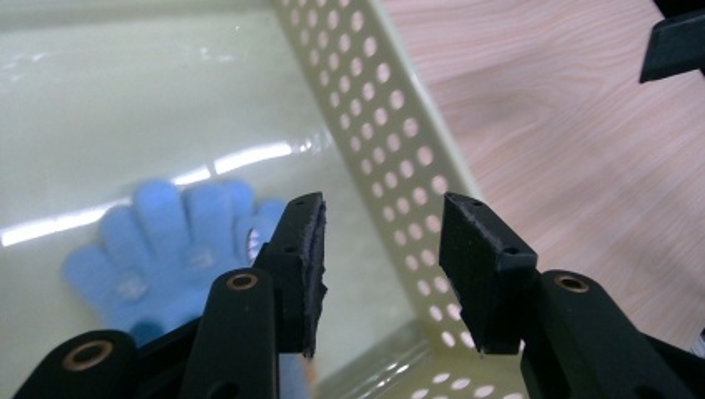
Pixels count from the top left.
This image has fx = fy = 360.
How far off is the point at (65, 306) from whoever took this picture, in meters?
Answer: About 0.158 m.
How far is the point at (59, 50) from where the picture was taken, in meters?
Answer: About 0.188 m.
What's the z-distance of the point at (527, 192) from the camera, in meters?
Answer: About 0.286 m.
